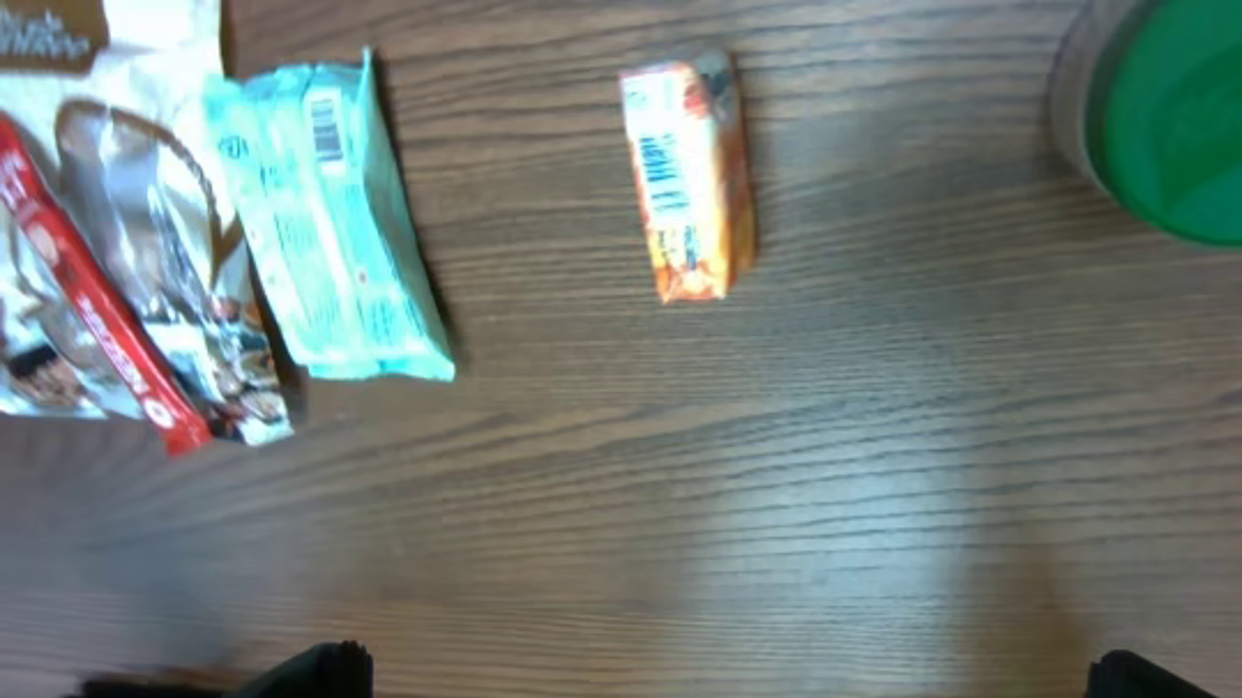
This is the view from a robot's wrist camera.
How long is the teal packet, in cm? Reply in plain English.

It's about 13 centimeters long.

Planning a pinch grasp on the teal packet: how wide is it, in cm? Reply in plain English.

Something like 7 centimeters.

